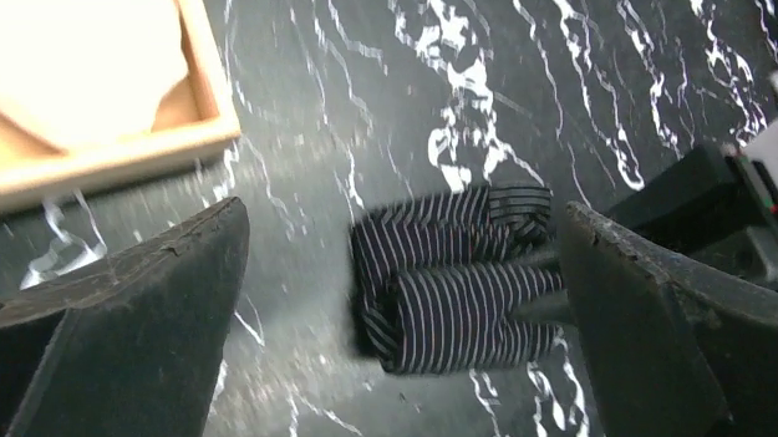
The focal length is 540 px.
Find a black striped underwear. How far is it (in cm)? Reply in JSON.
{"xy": [436, 244], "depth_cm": 29.0}
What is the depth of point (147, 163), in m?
0.222
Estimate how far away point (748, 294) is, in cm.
8.3
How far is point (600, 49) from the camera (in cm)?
38.8
